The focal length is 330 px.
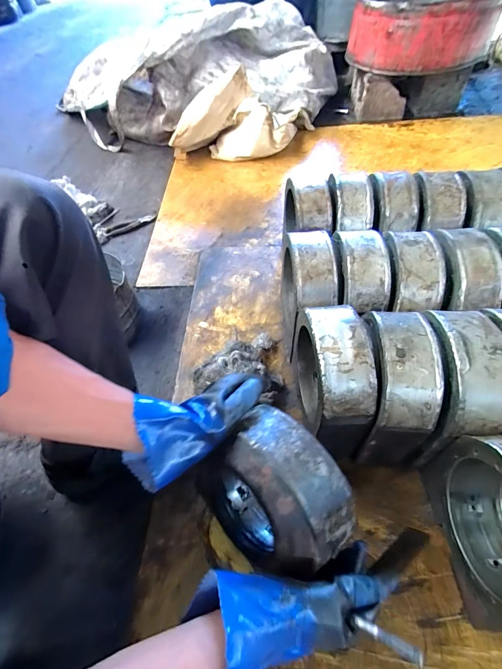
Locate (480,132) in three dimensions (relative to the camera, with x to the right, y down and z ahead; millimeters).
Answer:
(1011, -882, 1589)

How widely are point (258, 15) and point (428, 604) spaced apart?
209.9 cm

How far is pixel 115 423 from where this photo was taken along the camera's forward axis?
0.362 m

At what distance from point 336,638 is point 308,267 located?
549mm

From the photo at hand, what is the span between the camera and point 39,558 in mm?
543

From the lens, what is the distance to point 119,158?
1688 millimetres

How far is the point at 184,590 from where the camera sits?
500mm

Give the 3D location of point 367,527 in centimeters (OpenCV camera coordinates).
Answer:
(20.0, 33.7, 55.7)

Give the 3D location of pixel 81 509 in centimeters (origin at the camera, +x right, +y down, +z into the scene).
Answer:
(-33.6, 34.6, 60.9)

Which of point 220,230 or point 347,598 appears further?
point 220,230

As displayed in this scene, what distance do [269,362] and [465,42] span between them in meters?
1.529

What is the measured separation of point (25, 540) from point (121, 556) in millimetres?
186

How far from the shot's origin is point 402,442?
543 mm

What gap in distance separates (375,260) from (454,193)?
319mm

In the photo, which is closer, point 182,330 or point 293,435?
point 293,435

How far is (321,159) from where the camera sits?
1.511 meters

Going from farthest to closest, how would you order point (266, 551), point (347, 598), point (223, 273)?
point (223, 273) → point (266, 551) → point (347, 598)

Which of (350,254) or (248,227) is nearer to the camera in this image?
(350,254)

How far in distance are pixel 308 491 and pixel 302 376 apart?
326 mm

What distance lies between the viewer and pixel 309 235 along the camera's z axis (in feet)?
2.421

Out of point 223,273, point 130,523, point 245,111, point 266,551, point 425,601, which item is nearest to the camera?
point 266,551

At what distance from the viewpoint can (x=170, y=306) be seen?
94.9 cm

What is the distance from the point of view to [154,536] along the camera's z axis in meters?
0.563
